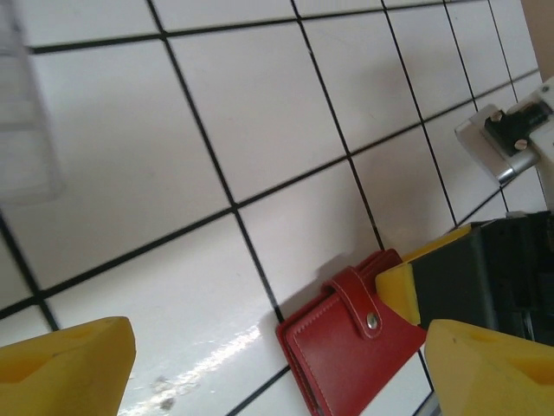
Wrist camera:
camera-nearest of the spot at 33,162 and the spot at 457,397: spot at 457,397
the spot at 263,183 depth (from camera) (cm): 20.7
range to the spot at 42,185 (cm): 14.7
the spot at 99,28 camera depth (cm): 16.5
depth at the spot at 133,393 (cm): 15.9
